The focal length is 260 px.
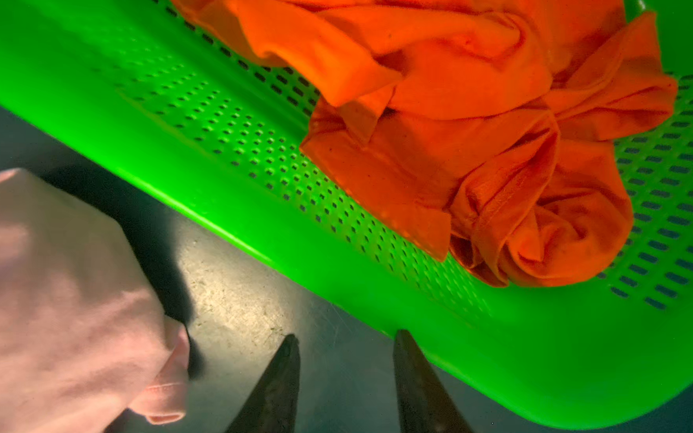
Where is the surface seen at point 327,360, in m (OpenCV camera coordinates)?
(-0.015, 0.104, 0.211)

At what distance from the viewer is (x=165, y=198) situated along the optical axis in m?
0.078

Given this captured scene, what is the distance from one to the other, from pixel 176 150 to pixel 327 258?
0.061 meters

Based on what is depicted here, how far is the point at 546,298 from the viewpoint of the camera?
155 millimetres

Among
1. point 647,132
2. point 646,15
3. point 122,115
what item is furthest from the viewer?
point 647,132

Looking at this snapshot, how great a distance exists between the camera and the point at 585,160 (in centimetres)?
14.9

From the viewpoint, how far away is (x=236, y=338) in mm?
197

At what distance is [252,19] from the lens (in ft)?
0.349

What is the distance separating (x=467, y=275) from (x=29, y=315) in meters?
0.217

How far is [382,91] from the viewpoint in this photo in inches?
4.82

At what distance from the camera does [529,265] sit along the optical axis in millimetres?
142

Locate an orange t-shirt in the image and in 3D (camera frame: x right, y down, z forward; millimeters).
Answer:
(472, 121), at (64, -46, 135)

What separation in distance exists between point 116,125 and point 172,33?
0.079 meters

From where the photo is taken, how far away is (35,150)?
0.153 m

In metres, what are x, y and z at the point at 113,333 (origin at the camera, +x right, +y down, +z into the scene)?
(-0.128, 0.060, 0.145)

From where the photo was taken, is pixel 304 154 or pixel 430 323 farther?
pixel 304 154

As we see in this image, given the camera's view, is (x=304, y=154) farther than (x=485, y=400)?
No

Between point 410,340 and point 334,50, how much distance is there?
0.104 meters
